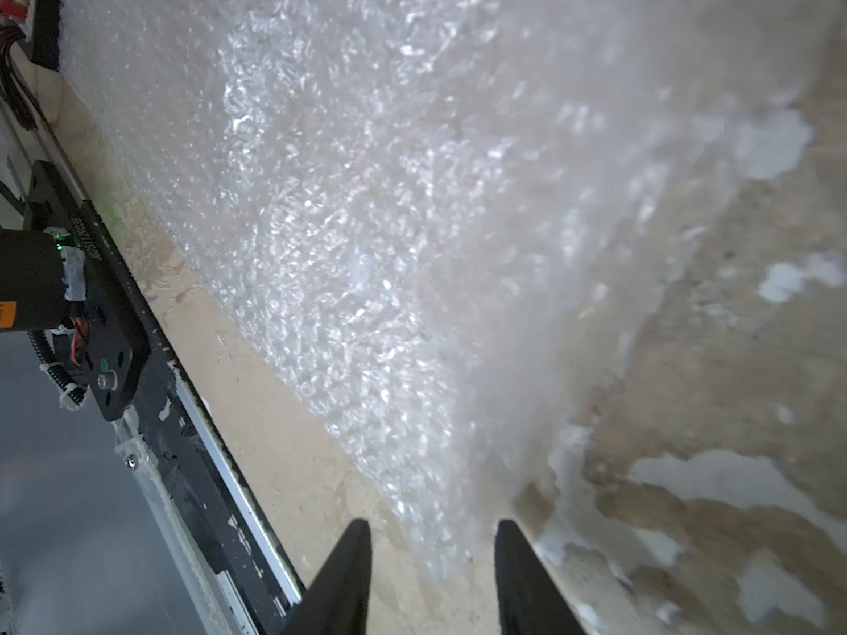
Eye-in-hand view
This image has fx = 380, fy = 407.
Question: Lateral offset direction of the bubble wrap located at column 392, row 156 relative to the TCP: left or right?
Answer: Left.

Question: What's the approach-axis offset to the bubble wrap from the fingertips?
Answer: 7.7cm.

